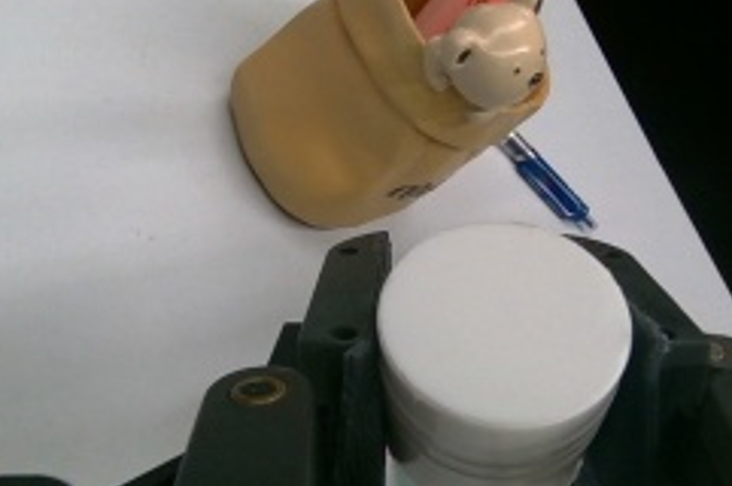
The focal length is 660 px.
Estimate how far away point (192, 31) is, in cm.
22.5
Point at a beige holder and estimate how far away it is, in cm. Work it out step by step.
Location: (359, 138)
Opposite edges: (316, 4), (448, 179)
Size in the image = √((448 − 316)² + (179 − 4)²) = 219 px
Real size ≈ 6.6 cm
Depth = focal length × real size ÷ size in the image = 660 × 6.6 ÷ 219 = 19.9 cm
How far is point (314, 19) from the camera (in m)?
0.192
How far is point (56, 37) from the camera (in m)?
0.187
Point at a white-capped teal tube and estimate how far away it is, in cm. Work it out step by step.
Location: (502, 302)
Opposite edges: (392, 433), (603, 411)
Size in the image = √((603 − 392)² + (433 − 411)²) = 212 px
Real size ≈ 2.7 cm
Depth = focal length × real size ÷ size in the image = 660 × 2.7 ÷ 212 = 8.4 cm
